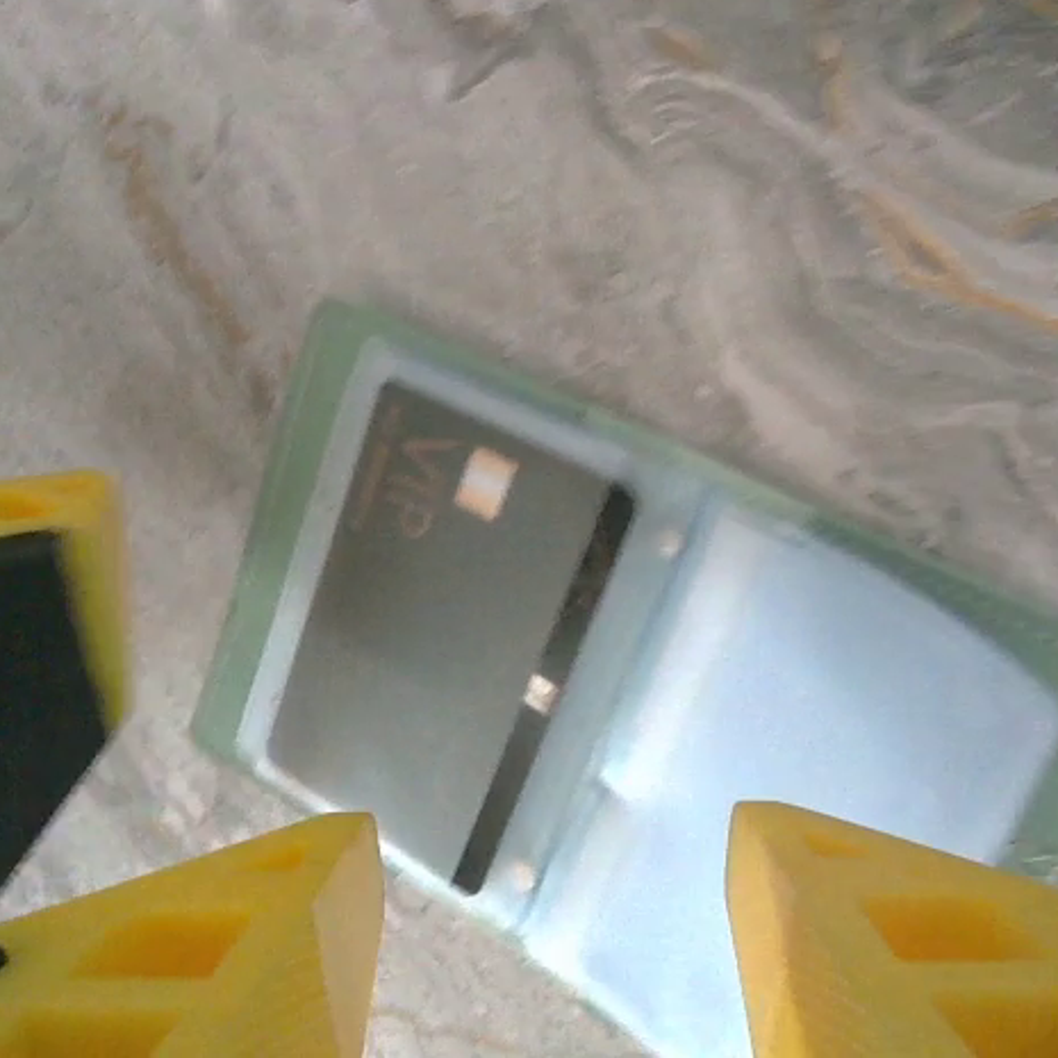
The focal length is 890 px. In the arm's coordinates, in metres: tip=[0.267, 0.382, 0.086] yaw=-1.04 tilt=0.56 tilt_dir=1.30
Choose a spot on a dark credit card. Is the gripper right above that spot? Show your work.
Dark credit card: at (431, 651)
Going straight down, the gripper lands at: (708, 694)
Offset right in the picture ≈ -0.054 m
Offset up in the picture ≈ 0.004 m
Picture right, in the arm's axes = (cos(yaw), sin(yaw)) = (cos(-1.04), sin(-1.04)) = (0.506, -0.862)
Picture up, in the arm's axes = (-sin(yaw), cos(yaw)) = (0.862, 0.506)
Move = offset right × picture right + offset up × picture up = -0.054 × (0.506, -0.862) + 0.004 × (0.862, 0.506) = (-0.024, 0.049) m
Target = tip + move = (0.267, 0.382) + (-0.024, 0.049) = (0.243, 0.431) m
Distance to move = √((-0.024)² + 0.049²) = 0.055 m
Lined up (within 0.02 m)? 0.055 ≥ 0.02, so no
